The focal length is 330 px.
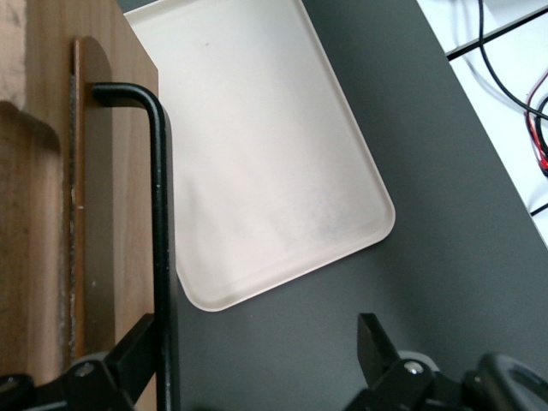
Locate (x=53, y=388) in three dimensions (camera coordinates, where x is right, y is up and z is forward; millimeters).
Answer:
(-66, -54, 96)

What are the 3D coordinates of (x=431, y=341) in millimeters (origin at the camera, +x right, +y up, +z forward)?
(190, -168, 407)

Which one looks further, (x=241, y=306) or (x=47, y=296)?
(x=241, y=306)

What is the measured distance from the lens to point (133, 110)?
0.654 ft

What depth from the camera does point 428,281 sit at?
0.411 meters

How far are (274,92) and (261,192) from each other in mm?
129

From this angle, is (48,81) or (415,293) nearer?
(48,81)

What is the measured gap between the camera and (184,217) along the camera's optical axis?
0.407 metres

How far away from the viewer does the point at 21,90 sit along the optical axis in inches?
4.46

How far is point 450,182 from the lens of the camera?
421 mm

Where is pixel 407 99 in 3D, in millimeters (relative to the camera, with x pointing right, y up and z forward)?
(168, 138, 426)

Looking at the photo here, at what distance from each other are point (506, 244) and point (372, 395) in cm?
43.3

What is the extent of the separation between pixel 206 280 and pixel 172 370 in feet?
0.896

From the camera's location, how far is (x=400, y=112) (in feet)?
1.394

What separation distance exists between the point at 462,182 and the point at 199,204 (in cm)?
33.5

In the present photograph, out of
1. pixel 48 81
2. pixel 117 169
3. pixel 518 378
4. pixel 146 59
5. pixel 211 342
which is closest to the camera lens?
pixel 518 378

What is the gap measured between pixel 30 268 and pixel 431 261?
0.409 meters

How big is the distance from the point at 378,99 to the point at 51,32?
0.375m

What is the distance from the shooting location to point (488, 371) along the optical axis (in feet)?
0.301

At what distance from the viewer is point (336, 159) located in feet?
1.371

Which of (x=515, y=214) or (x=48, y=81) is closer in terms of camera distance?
(x=48, y=81)

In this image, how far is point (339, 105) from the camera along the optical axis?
0.423 metres

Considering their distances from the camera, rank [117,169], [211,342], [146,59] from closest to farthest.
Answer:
[117,169] < [146,59] < [211,342]
